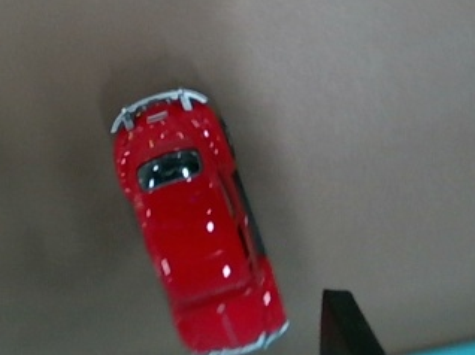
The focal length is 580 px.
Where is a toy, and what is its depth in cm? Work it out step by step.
Position in the image: (177, 166)
Opposite edges: (153, 95), (237, 353)
Apparent span = √((237 - 153)² + (353 - 95)²) = 271 px
Real span ≈ 10.6 cm
Depth = focal length · real span / apparent span = 580 · 10.6 / 271 = 22.7 cm
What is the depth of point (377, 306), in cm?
25.0
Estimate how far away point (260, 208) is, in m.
0.243
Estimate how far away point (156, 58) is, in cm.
23.3
